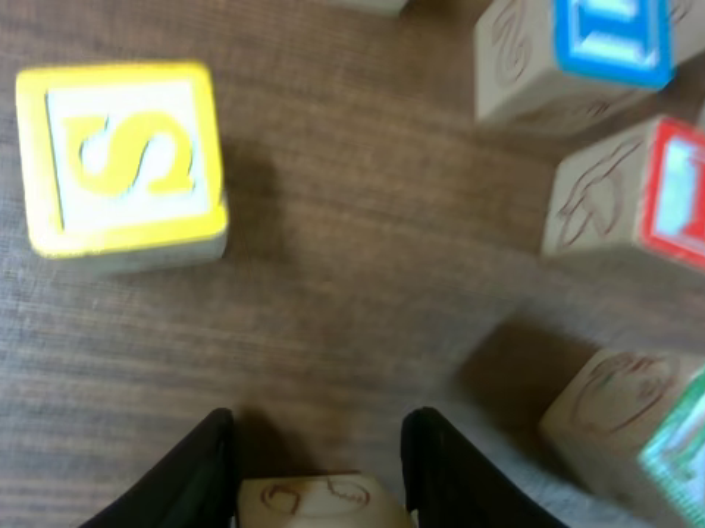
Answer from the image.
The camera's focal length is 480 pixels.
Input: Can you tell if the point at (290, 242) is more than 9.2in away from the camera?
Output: No.
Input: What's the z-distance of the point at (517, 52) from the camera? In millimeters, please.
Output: 112mm.
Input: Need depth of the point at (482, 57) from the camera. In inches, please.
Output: 5.0in.
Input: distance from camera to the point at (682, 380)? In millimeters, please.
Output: 102mm.
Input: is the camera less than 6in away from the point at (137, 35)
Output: Yes.
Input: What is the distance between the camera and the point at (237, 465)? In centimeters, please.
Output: 9.3cm.
